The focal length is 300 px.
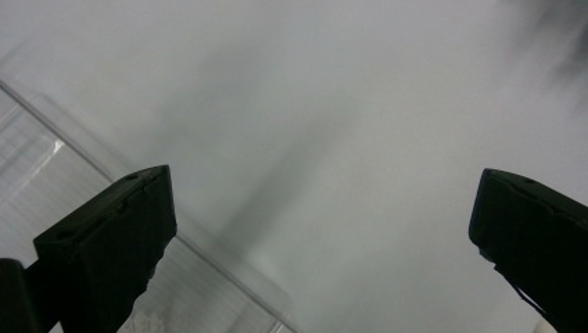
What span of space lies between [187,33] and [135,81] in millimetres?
57

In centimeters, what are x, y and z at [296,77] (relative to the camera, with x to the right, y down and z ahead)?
(0.2, -7.4, 24.7)

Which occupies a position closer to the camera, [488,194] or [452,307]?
[488,194]

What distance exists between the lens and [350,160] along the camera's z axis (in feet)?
0.790

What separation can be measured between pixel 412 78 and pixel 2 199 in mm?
326

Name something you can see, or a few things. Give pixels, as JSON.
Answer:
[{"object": "clear plastic tray", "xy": [42, 160]}]

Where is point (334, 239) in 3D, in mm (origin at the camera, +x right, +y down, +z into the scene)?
(31, 55, 230)

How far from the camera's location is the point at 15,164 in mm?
215

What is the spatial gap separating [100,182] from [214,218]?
87 millimetres

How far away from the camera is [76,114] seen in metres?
0.224

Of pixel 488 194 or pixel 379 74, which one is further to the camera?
pixel 379 74

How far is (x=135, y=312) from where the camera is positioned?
20.8cm

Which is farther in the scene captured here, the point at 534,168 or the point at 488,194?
the point at 534,168

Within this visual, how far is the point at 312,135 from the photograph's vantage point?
0.241m

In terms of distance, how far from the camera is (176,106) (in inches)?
9.19

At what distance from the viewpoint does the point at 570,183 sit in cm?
25.9

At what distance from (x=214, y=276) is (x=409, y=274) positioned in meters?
0.148

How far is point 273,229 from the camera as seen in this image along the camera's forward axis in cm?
22.7
